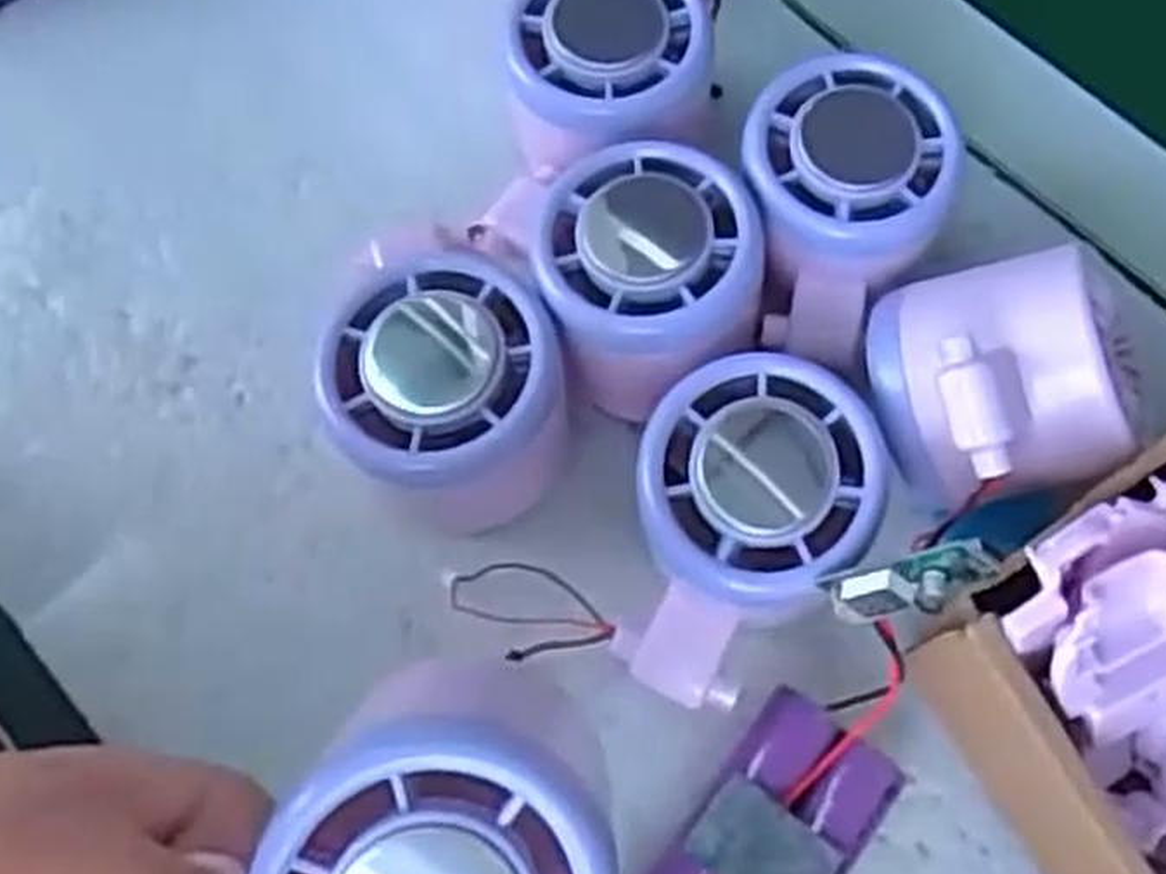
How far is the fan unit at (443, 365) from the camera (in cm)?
31.7
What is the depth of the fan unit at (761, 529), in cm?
30.1
